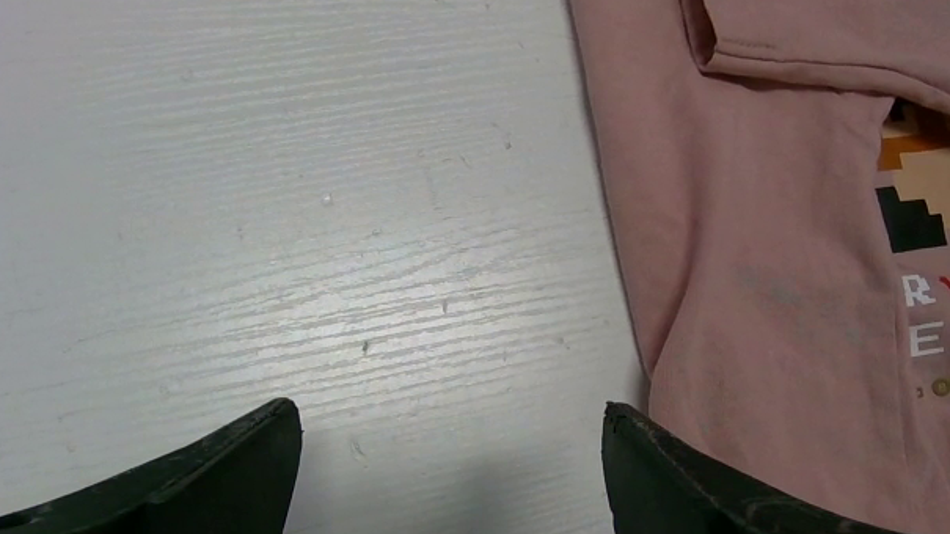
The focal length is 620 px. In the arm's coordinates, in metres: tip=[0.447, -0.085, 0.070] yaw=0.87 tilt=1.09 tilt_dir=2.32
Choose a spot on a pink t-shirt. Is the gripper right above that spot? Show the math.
Pink t-shirt: pixel (798, 215)
Where the gripper would land: (416, 428)
Gap right in the picture ≈ 0.144 m
Gap up in the picture ≈ 0.082 m
Picture right, in the arm's axes = (cos(yaw), sin(yaw)) = (cos(0.87), sin(0.87)) = (0.645, 0.764)
Picture up, in the arm's axes = (-sin(yaw), cos(yaw)) = (-0.764, 0.645)
Move = gap right × picture right + gap up × picture up = 0.144 × (0.645, 0.764) + 0.082 × (-0.764, 0.645) = (0.030, 0.163) m
New position = tip + move = (0.447, -0.085) + (0.030, 0.163) = (0.477, 0.078) m
Length of the move = √(0.030² + 0.163²) = 0.166 m
Lined up (within 0.02 m)? 0.166 ≥ 0.02, so no
